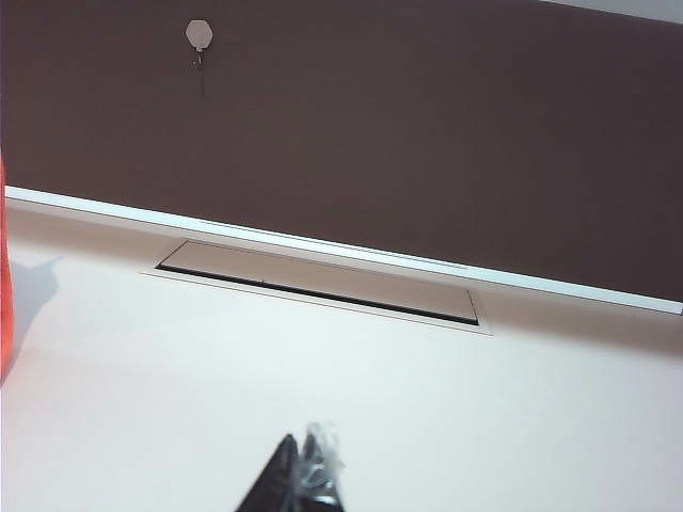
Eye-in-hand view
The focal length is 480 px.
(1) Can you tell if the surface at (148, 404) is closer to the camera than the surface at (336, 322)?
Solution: Yes.
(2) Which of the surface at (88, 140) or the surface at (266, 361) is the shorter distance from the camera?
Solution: The surface at (266, 361).
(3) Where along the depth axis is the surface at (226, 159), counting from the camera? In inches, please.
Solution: 24.7 inches.
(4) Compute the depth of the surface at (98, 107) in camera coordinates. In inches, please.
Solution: 24.2 inches.
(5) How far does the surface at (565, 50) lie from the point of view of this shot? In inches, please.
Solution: 21.5 inches.
